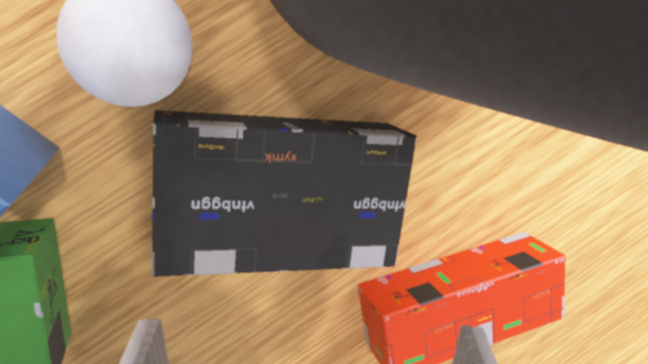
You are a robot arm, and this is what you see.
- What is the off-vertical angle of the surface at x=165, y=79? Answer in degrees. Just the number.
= 39
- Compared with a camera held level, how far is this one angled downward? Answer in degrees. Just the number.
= 65
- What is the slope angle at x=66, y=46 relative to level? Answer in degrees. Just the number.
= 55
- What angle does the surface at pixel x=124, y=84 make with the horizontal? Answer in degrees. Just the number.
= 36
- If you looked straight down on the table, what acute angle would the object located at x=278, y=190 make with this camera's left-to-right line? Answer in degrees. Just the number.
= 6
